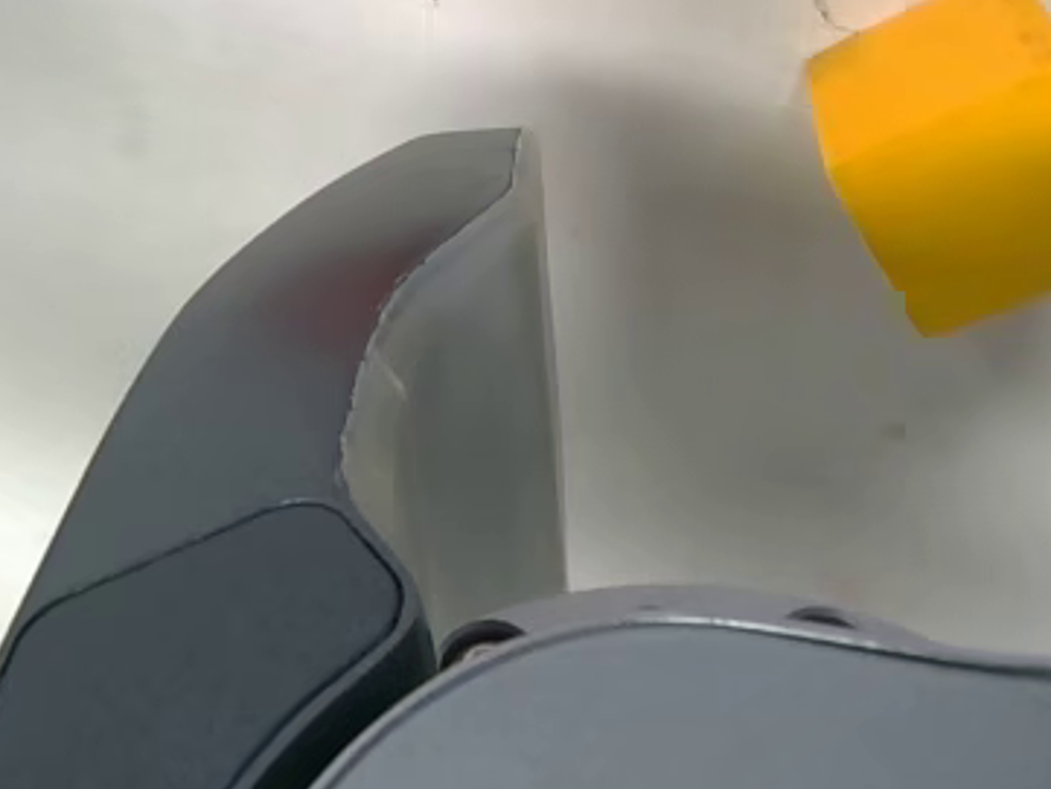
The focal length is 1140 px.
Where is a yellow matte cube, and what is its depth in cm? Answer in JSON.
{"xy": [976, 170], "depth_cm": 17.4}
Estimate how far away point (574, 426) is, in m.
0.268
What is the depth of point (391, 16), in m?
0.217
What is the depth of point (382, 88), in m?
0.225
